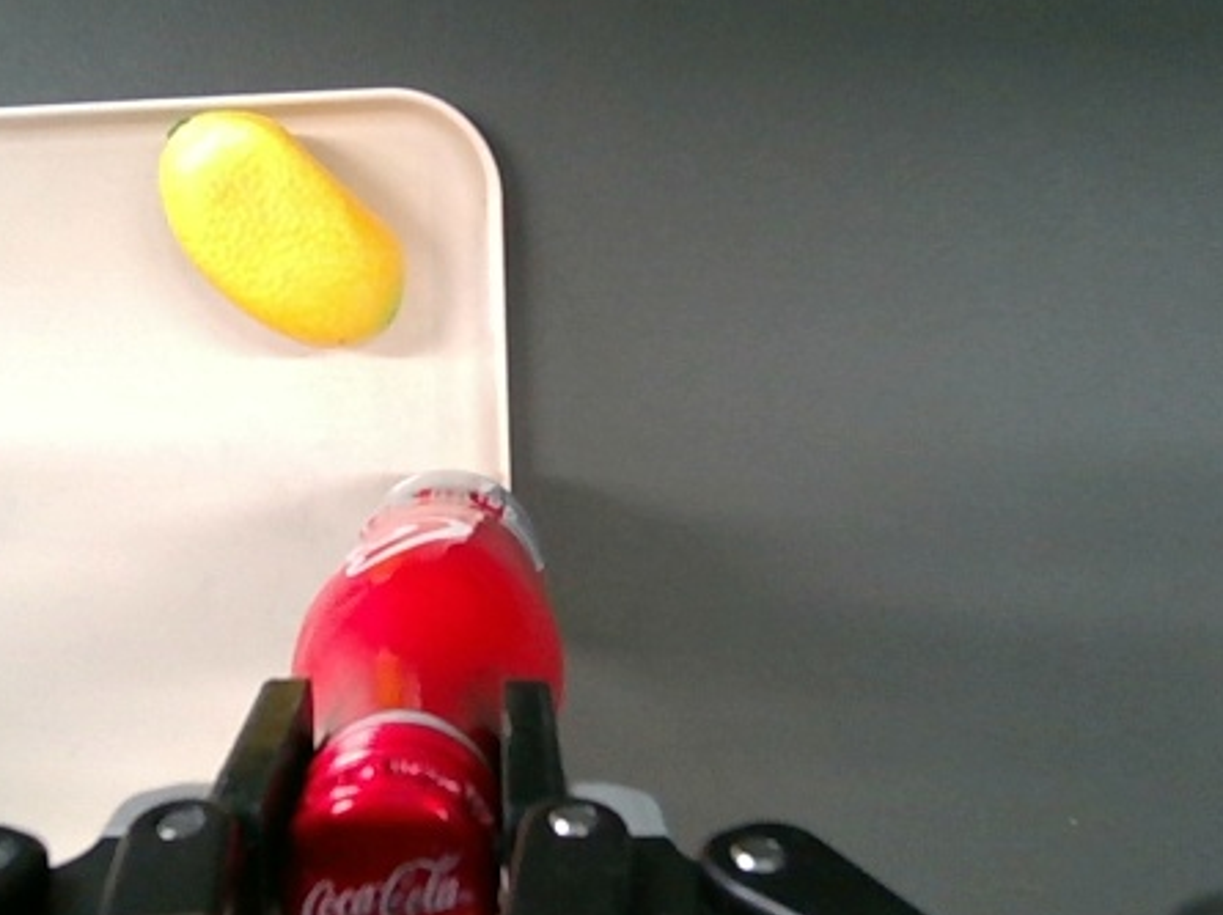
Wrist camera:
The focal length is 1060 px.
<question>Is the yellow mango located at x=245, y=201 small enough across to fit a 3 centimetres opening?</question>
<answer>No.</answer>
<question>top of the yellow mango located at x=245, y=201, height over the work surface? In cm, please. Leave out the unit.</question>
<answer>4.5</answer>
